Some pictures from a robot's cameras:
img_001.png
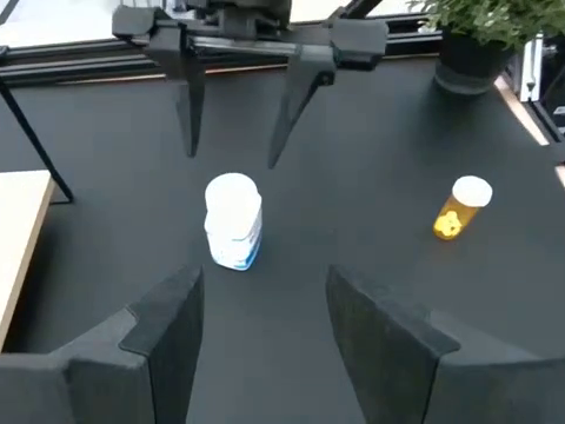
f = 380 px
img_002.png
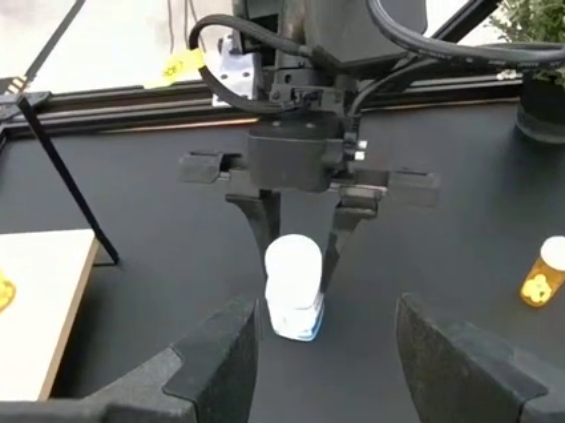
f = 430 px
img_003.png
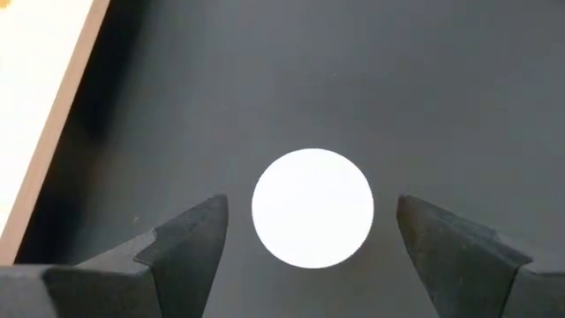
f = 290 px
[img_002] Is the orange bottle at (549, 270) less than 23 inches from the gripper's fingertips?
Yes
